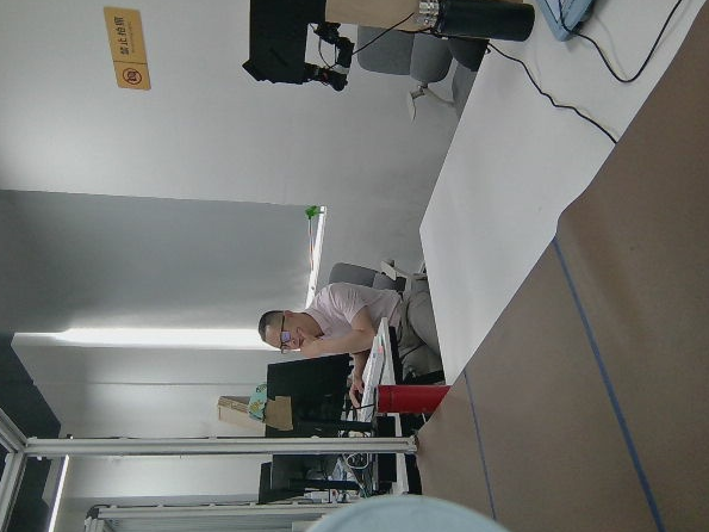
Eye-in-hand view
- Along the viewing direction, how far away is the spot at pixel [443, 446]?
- 1.18 m
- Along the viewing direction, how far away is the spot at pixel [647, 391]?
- 0.57 m
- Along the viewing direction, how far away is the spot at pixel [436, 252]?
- 1.60 m
